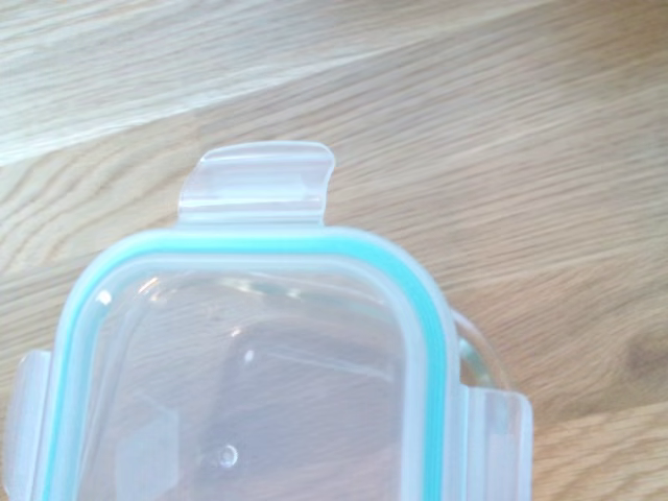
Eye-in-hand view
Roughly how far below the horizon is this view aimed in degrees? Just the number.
73
